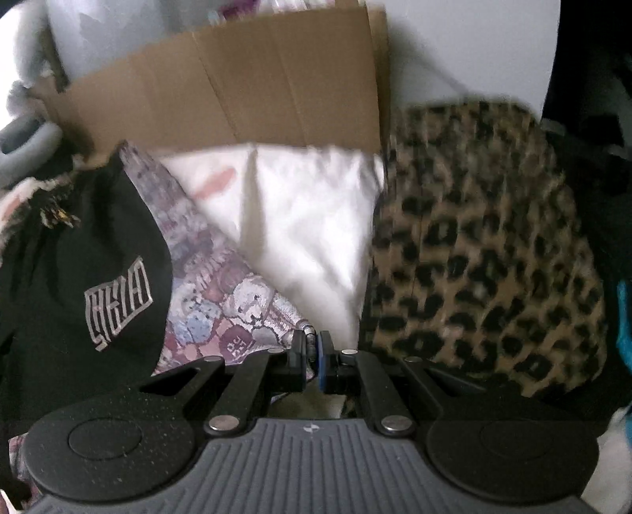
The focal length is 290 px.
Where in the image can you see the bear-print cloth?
(233, 301)

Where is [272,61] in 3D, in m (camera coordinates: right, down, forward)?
(-0.049, -0.243, 0.281)

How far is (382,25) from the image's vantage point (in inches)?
8.54

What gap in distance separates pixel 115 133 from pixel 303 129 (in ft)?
1.57

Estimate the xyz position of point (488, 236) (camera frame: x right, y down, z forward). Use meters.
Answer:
(0.114, -0.022, 0.169)

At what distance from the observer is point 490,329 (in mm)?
153

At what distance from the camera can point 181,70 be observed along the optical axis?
13.13 inches

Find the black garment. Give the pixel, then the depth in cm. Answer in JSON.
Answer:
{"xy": [79, 285], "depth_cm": 25.8}

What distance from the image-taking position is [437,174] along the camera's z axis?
0.20 meters

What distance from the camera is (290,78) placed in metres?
0.30

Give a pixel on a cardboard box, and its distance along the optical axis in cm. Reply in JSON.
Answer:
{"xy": [245, 87], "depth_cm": 32.6}

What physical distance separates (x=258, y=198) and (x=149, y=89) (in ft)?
1.10

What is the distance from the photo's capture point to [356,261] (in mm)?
251

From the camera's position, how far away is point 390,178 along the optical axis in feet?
0.71

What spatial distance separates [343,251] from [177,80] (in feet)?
1.24

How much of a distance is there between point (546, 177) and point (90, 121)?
2.862ft

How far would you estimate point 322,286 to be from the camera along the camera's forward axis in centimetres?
24.0

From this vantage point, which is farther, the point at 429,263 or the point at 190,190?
the point at 190,190

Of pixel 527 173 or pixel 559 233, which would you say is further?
pixel 527 173
